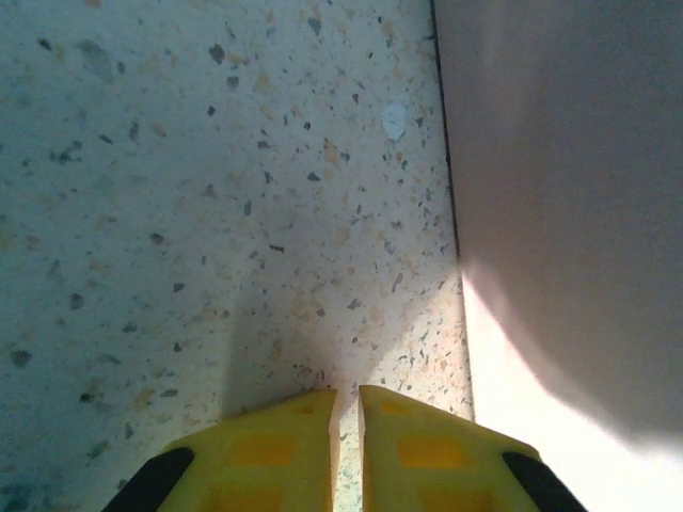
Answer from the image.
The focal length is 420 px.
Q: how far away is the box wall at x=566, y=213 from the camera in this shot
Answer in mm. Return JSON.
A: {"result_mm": 83}
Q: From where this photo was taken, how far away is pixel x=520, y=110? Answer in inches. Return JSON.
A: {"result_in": 3.3}
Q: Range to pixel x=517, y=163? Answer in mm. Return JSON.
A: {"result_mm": 88}
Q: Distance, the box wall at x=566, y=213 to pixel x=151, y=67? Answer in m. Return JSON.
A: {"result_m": 0.078}
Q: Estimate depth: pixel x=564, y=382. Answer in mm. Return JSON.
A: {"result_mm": 96}
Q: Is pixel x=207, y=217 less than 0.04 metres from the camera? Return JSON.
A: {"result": false}
